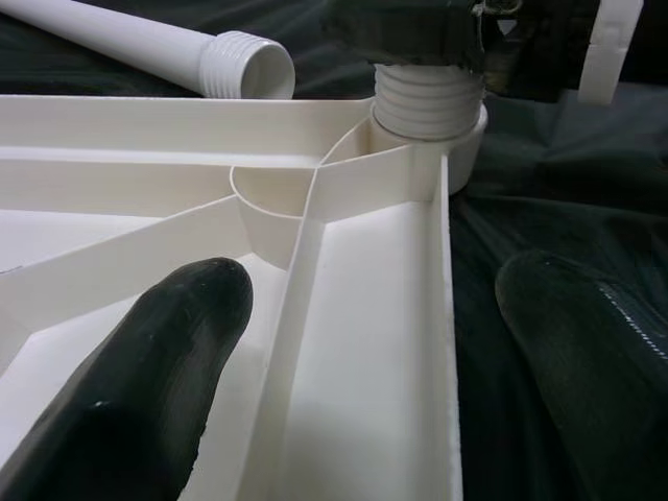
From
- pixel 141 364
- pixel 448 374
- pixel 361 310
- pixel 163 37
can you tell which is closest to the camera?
pixel 141 364

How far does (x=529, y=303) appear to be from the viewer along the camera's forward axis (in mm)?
84

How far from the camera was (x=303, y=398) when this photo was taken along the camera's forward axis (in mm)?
131

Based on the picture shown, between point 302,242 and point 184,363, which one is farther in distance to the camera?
point 302,242

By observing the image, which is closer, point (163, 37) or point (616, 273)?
point (616, 273)

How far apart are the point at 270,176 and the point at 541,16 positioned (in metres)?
0.12

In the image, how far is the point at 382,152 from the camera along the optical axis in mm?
169

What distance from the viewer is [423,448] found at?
0.384 ft

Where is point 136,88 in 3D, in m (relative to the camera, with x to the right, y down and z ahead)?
(-0.134, -0.106, 0.276)

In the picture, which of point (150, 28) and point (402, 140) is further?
point (150, 28)

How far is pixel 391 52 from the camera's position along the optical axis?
0.473 ft

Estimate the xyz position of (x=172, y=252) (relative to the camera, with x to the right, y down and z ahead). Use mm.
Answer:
(-67, 1, 169)

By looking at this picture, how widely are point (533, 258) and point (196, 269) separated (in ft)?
0.23

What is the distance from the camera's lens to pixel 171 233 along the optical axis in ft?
0.55

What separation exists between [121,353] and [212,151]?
155 mm

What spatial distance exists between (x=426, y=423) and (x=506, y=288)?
0.05 m

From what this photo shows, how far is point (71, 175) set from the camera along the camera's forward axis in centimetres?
20.1

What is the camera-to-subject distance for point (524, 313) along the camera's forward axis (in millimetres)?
86

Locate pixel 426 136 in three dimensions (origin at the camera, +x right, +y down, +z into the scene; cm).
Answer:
(3.5, -4.5, 16.8)

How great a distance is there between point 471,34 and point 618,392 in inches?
4.29

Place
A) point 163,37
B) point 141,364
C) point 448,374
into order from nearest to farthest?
point 141,364
point 448,374
point 163,37

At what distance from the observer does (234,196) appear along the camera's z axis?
172mm

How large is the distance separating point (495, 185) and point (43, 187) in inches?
8.69
